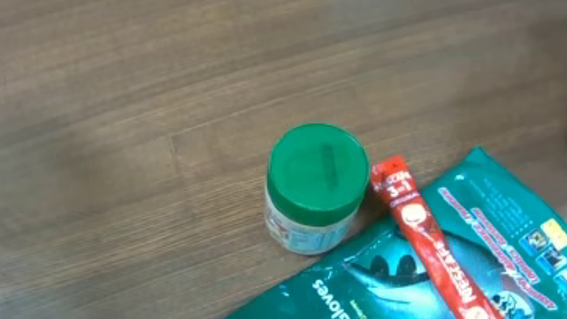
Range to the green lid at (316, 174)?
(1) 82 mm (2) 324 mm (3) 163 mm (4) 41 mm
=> 2
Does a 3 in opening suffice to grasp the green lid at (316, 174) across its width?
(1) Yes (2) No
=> 1
